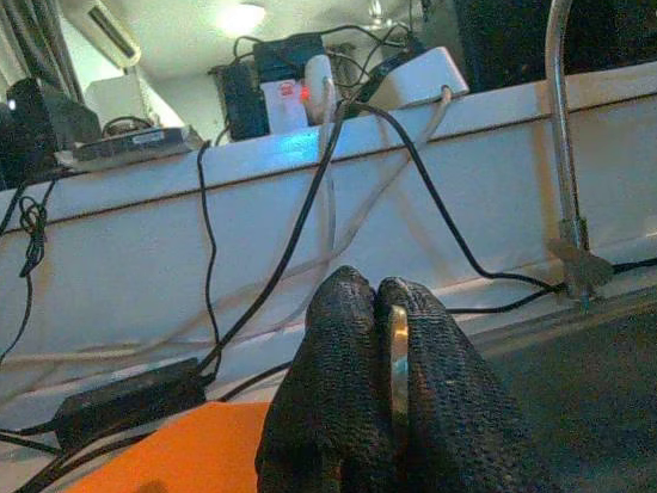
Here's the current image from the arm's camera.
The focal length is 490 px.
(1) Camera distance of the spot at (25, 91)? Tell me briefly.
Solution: Close to 19.3 in.
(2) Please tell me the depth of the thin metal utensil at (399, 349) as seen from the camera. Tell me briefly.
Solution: Its depth is about 2.7 in.
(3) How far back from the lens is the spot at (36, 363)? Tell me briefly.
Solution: Somewhere near 18.6 in.
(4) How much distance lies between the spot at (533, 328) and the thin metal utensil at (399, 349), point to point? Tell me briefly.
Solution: I get 17.7 in.
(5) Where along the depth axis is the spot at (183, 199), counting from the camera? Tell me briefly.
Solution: The spot at (183, 199) sits about 18.5 in away.
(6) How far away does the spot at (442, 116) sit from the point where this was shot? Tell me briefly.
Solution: 18.5 in or so.
